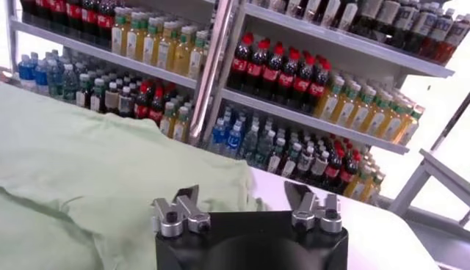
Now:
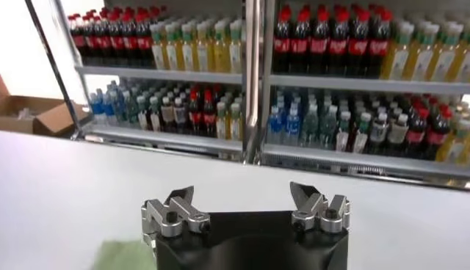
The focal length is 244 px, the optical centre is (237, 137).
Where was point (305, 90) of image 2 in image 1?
[251, 112]
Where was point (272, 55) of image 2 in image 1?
[229, 71]
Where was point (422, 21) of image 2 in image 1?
[350, 80]
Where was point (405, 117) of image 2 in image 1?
[327, 153]
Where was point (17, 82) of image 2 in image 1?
out of view
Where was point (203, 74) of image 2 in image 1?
[159, 70]
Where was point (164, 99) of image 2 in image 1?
[112, 84]
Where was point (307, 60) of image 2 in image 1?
[258, 84]
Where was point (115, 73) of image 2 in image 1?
[60, 41]
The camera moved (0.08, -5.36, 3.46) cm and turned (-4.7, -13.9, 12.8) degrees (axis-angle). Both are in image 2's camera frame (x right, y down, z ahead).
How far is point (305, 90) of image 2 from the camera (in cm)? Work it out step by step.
Same point in image 1: (251, 112)
Lens distortion: small
Without the rotation = (251, 112) rotated by (4.7, 13.9, -12.8) degrees = (304, 81)
Shift in y = 81 - 90 = -9 px, too small to triangulate
Estimated depth ≈ 120.9 cm
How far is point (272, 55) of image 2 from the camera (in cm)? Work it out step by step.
Same point in image 1: (229, 71)
Lens distortion: small
Without the rotation = (229, 71) rotated by (4.7, 13.9, -12.8) degrees = (272, 45)
Shift in y = 45 - 55 = -10 px
Pixels from centre = 45 - 137 = -92 px
Depth = (focal length · move down - pixels from centre · move ahead) / shift = (244 · (-5.36) - (-92) · 3.46) / (-10) = (-1307.84 - (-318.32)) / (-10) = -989.52 / (-10) = 99.0 cm
